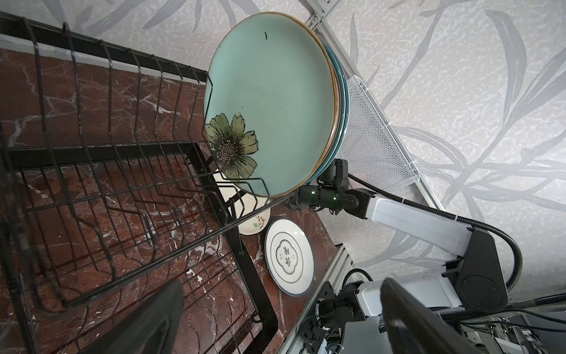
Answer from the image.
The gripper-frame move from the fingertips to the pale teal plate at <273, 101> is 1.1 centimeters to the left, 5.4 centimeters up and 19.5 centimeters forward.
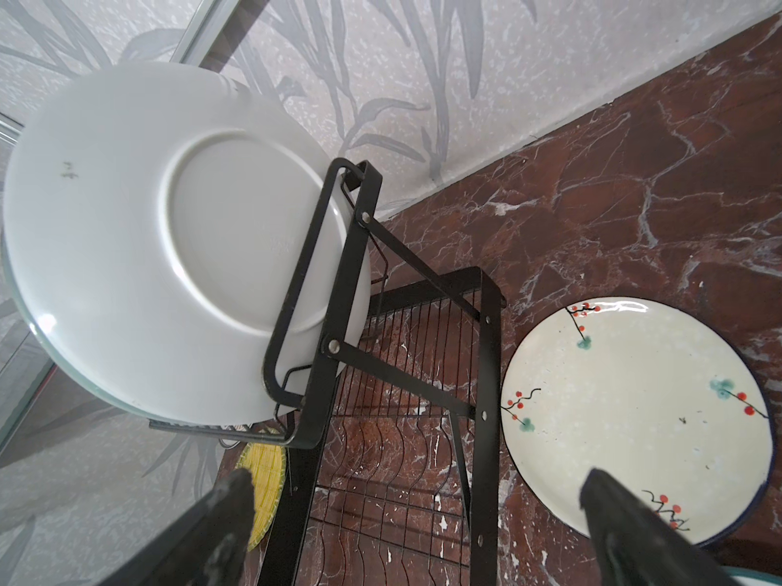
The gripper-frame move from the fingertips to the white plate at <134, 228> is 12.6 centimeters to the left, 4.7 centimeters up and 7.9 centimeters forward.
